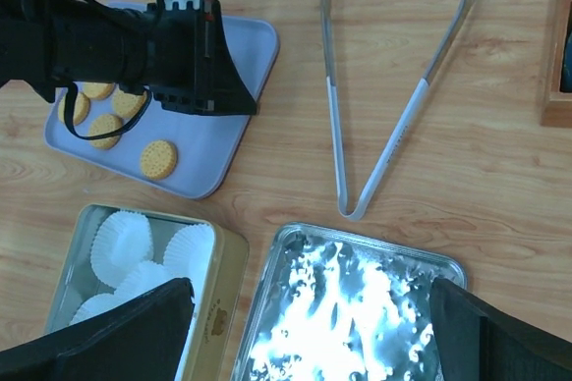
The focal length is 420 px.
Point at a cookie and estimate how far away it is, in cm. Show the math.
Pixel: (157, 159)
Edge pixels: (158, 140), (158, 179)
Size in the image = 179 − 140 = 39 px
Physical size ≈ 4.9 cm
Distance from the camera = focal length × physical size / size in the image = 420 × 4.9 / 39 = 52.8 cm
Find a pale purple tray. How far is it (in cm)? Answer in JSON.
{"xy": [206, 136], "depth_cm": 48.5}
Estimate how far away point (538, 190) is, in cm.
35.7
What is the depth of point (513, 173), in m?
0.37
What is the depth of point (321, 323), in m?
0.39
